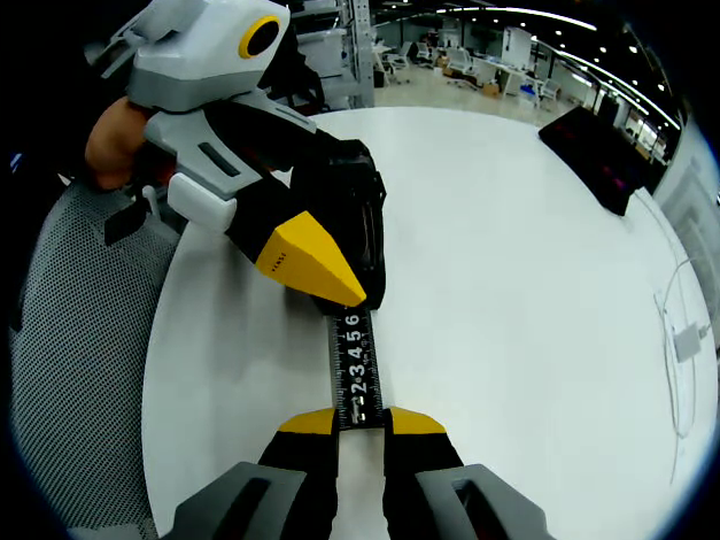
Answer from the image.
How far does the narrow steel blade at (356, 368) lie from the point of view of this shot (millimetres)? 111 millimetres
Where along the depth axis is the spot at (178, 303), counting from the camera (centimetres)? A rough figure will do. 18 centimetres
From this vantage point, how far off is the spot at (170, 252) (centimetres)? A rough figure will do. 22 centimetres
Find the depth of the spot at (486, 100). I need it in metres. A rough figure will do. 2.30 metres
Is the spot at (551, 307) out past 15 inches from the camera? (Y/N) N
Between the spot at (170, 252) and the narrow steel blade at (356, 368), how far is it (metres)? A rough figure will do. 0.26 metres
